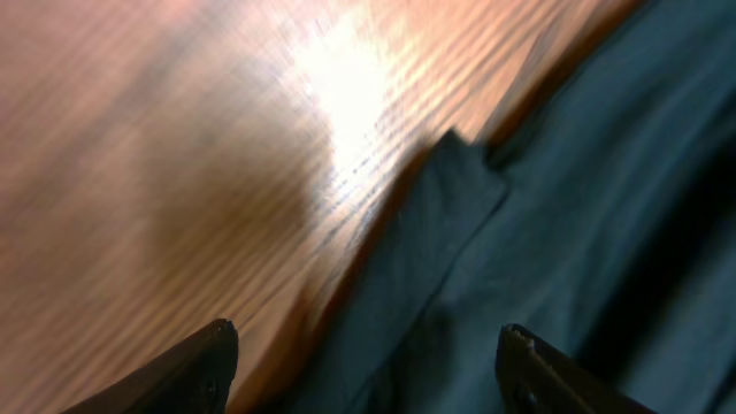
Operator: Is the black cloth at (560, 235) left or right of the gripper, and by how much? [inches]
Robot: Right: 3.2 inches.
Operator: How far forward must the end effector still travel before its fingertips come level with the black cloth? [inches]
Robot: 2.6 inches.
